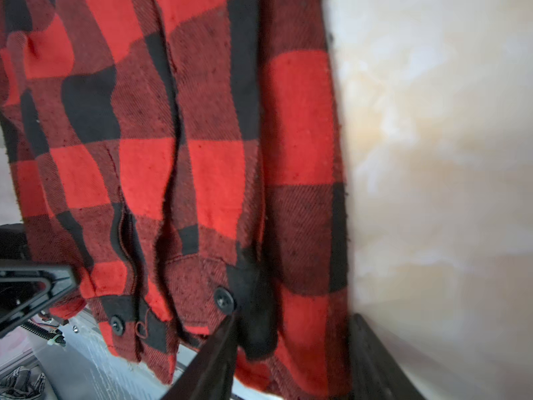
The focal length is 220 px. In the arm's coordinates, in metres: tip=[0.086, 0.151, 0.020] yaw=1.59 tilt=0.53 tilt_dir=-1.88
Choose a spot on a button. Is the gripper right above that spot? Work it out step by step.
Button: pixel (224, 297)
Going straight down, the gripper lands at: (288, 328)
Gap right in the picture ~ -0.025 m
Gap up in the picture ~ 0.011 m
Picture right, in the arm's axes = (cos(yaw), sin(yaw)) = (cos(1.59), sin(1.59)) = (-0.019, 1.000)
Picture up, in the arm's axes = (-sin(yaw), cos(yaw)) = (-1.000, -0.019)
Move = gap right * picture right + gap up * picture up = -0.025 * (-0.019, 1.000) + 0.011 * (-1.000, -0.019) = (-0.011, -0.025) m
Goal = tip + move = (0.086, 0.151) + (-0.011, -0.025) = (0.075, 0.126) m
Distance to move = sqrt((-0.011)**2 + (-0.025)**2) = 0.027 m
Lined up (within 0.02 m)? 0.027 >= 0.02, so no
